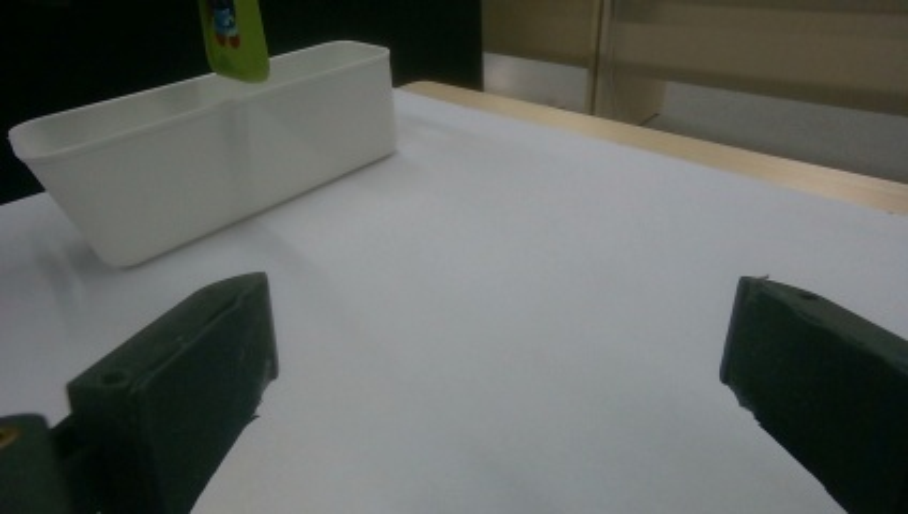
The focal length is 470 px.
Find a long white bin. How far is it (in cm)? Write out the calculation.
Pixel: (159, 163)
Opposite edges: (57, 199), (393, 111)
Size in pixels = sqrt((393 - 57)^2 + (199 - 111)^2) = 347 px
Physical size: about 25.6 cm
Distance = focal length * physical size / size in pixels = 470 * 25.6 / 347 = 34.7 cm
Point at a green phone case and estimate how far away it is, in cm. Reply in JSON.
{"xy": [225, 50], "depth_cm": 30.9}
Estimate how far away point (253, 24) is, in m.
0.286
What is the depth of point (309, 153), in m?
0.389
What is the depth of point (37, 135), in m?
0.338
